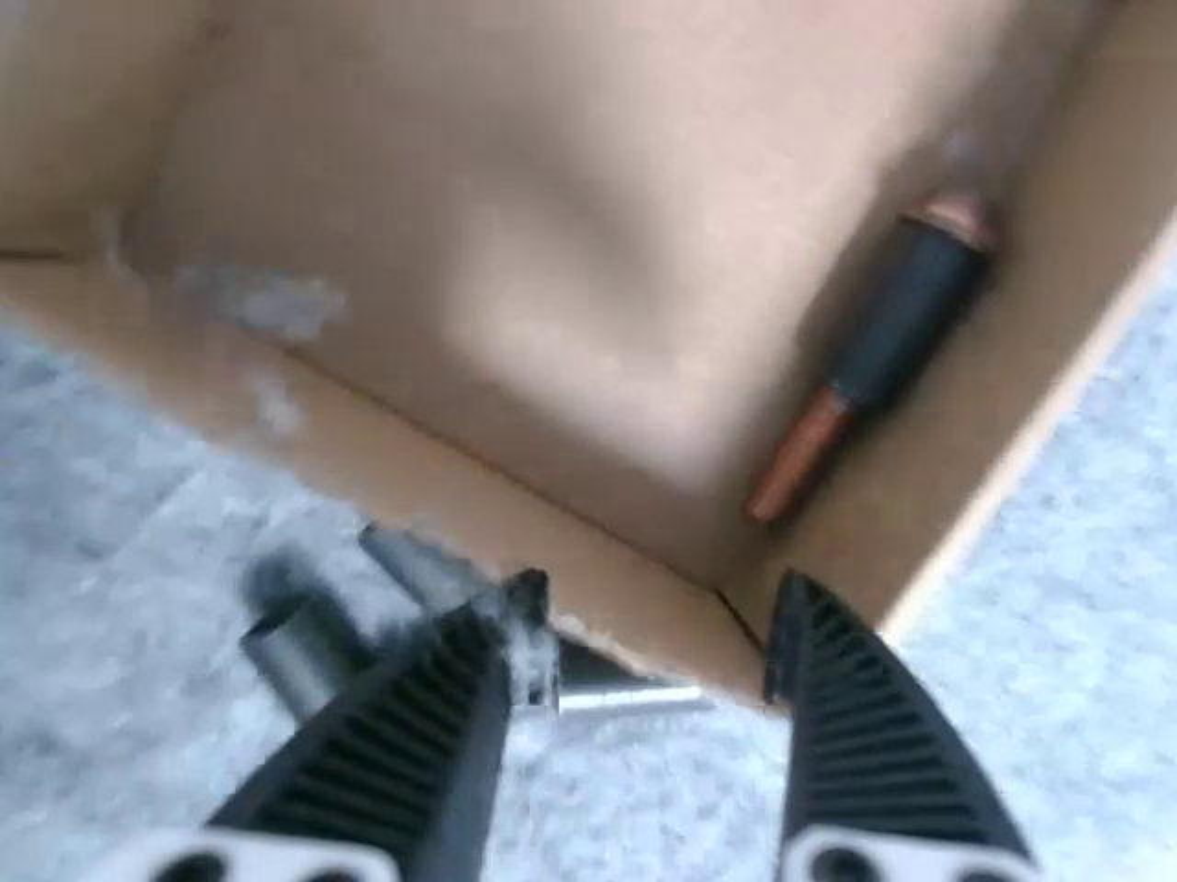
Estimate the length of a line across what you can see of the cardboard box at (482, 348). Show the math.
Real size ≈ 15.3 cm
Edge pixels: (72, 348), (1108, 348)
Size in pixels = 1108 - 72 = 1036 px
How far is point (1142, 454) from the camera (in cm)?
19.2
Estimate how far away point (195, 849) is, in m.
0.070
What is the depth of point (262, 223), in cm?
15.8
